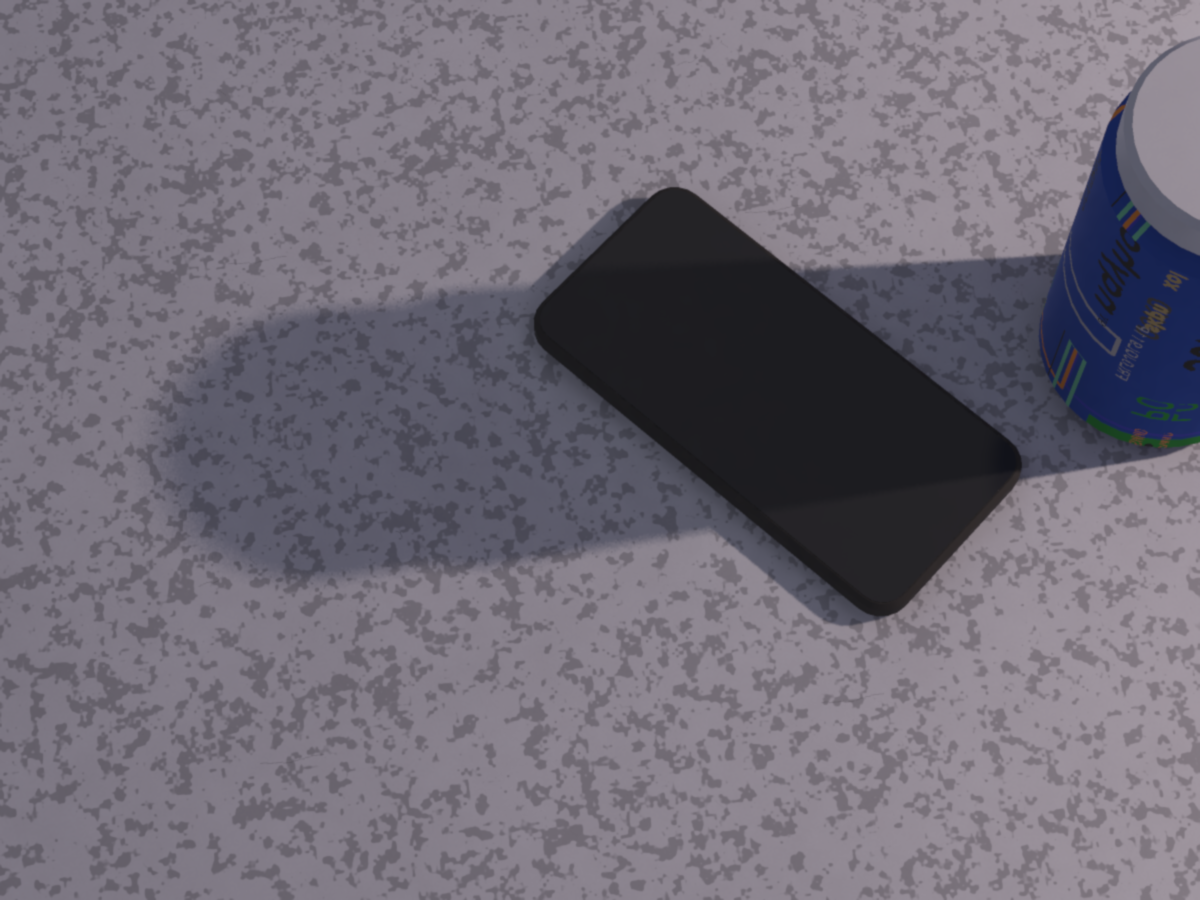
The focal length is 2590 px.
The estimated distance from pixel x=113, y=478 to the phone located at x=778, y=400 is eight inches.
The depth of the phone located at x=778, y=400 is thirty-one inches.
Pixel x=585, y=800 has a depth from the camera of twenty-nine inches.
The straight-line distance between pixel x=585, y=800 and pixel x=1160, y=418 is eight inches.
